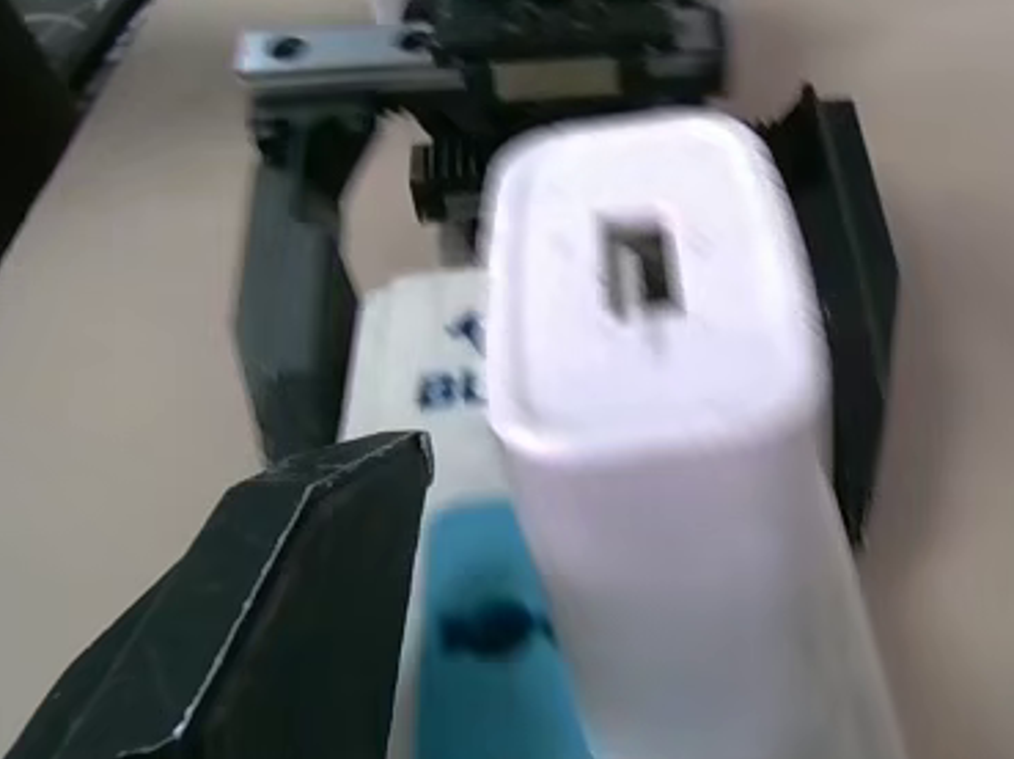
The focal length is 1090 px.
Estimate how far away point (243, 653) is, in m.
0.063
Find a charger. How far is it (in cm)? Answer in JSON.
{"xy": [658, 375], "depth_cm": 8.0}
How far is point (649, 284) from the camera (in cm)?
9.0
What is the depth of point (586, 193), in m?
0.097
